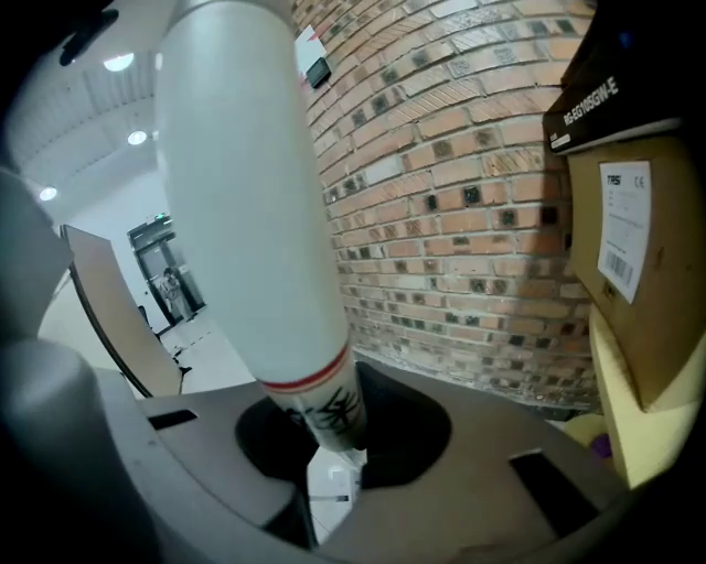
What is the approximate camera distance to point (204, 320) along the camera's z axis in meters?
2.891

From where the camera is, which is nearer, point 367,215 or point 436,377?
point 367,215

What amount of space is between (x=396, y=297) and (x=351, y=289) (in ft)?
0.738

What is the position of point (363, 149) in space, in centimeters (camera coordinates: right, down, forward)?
(4.4, -37.0, 40.1)

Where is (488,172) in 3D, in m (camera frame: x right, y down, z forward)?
(0.293, -0.224, 0.250)

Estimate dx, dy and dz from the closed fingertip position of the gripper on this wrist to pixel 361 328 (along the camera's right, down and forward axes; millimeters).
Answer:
(77, 208, 742)

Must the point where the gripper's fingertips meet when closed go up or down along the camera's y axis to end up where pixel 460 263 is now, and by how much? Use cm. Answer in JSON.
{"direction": "up", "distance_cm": 9.3}

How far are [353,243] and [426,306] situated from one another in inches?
13.39

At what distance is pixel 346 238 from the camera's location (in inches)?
24.28

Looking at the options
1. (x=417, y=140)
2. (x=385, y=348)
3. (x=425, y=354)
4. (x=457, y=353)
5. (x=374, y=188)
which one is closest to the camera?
(x=417, y=140)

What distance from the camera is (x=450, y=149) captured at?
27.5 cm

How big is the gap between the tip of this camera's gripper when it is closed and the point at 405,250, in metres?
0.439

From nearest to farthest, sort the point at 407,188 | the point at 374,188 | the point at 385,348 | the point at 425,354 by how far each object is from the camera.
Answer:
the point at 407,188
the point at 374,188
the point at 425,354
the point at 385,348

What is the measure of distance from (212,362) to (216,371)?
10.09 inches

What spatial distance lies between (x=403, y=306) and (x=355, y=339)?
1.519 feet

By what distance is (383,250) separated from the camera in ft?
1.755

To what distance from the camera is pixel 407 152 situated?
1.110ft

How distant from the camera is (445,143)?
27.5 cm

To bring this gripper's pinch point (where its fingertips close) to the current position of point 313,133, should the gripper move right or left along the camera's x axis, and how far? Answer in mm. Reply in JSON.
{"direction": "left", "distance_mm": 112}

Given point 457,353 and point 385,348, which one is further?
point 385,348

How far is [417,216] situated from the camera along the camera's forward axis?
0.408 m

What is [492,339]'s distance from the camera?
401 mm

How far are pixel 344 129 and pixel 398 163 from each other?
0.208 meters

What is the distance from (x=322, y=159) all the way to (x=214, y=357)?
2249 millimetres

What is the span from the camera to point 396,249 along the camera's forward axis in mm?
501

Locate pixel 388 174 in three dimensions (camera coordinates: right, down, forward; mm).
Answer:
(110, -282, 398)

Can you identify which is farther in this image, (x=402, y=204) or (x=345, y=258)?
(x=345, y=258)
